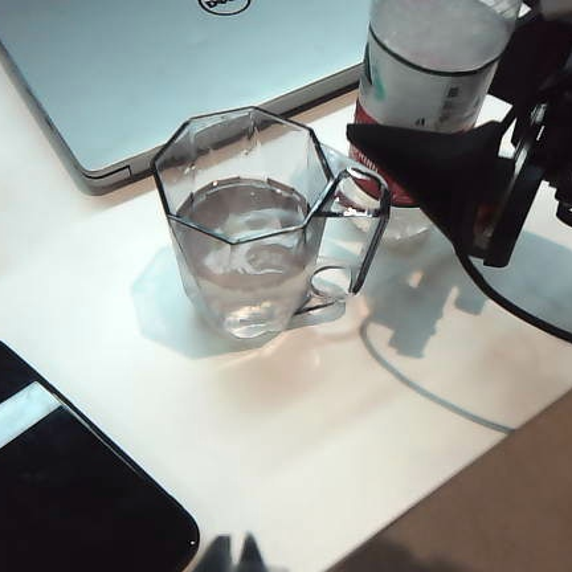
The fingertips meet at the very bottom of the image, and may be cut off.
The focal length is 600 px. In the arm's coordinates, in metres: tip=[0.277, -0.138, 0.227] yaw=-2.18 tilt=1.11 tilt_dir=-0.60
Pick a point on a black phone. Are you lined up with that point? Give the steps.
Black phone: pixel (17, 483)
Where the gripper would land, going straight down: below the image
Offset right in the image ~ -0.122 m
Offset up in the image ~ 0.071 m
Image right, in the arm's axes = (cos(yaw), sin(yaw)) = (cos(-2.18), sin(-2.18)) = (-0.572, -0.820)
Image up, in the arm's axes = (-sin(yaw), cos(yaw)) = (0.820, -0.572)
Move = offset right * image right + offset up * image up = -0.122 * (-0.572, -0.820) + 0.071 * (0.820, -0.572) = (0.128, 0.059) m
Target = tip + move = (0.277, -0.138) + (0.128, 0.059) = (0.405, -0.079) m
Length of the move = sqrt(0.128**2 + 0.059**2) = 0.141 m
Lined up (within 0.02 m)? 0.141 >= 0.02, so no
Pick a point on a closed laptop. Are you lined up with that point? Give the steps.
Closed laptop: pixel (175, 66)
Where the gripper would land, going straight down: below the image
Offset right in the image ~ -0.081 m
Offset up in the image ~ 0.358 m
Image right, in the arm's axes = (cos(yaw), sin(yaw)) = (cos(-2.18), sin(-2.18)) = (-0.572, -0.820)
Image up, in the arm's axes = (-sin(yaw), cos(yaw)) = (0.820, -0.572)
Move = offset right * image right + offset up * image up = -0.081 * (-0.572, -0.820) + 0.358 * (0.820, -0.572) = (0.340, -0.138) m
Target = tip + move = (0.277, -0.138) + (0.340, -0.138) = (0.617, -0.276) m
Length of the move = sqrt(0.340**2 + (-0.138)**2) = 0.367 m
Lined up (within 0.02 m)? 0.367 >= 0.02, so no
